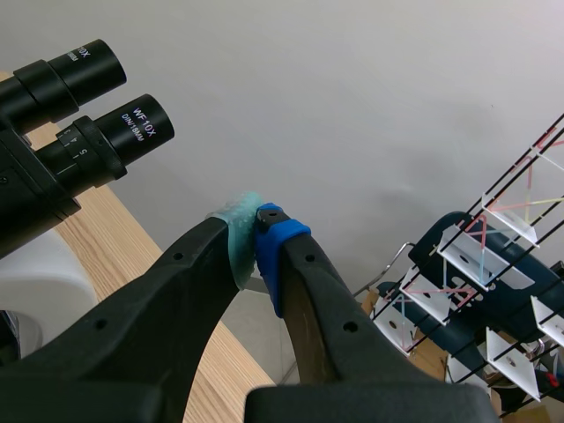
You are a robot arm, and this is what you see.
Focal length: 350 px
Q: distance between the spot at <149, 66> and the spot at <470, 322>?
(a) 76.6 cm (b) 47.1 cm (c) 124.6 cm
(c)
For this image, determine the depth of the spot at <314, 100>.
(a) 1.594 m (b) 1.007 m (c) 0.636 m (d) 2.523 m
(b)
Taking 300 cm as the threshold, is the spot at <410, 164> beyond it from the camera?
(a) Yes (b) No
(b)
